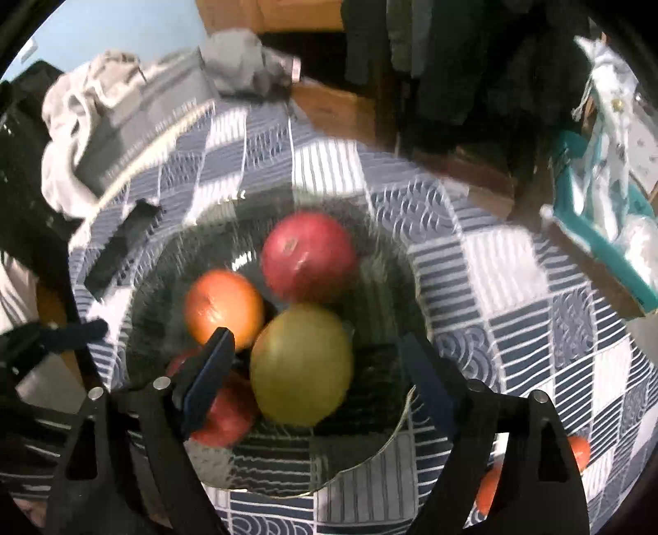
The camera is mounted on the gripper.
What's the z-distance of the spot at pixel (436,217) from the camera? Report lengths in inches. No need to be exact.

8 in

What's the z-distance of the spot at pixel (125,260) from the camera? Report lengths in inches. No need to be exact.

10 in

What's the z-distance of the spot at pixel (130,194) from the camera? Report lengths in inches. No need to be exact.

13 in

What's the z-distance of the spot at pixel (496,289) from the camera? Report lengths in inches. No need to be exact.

7 in

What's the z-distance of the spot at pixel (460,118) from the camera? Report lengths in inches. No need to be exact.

13 in

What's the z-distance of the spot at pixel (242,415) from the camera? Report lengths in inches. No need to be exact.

6 in

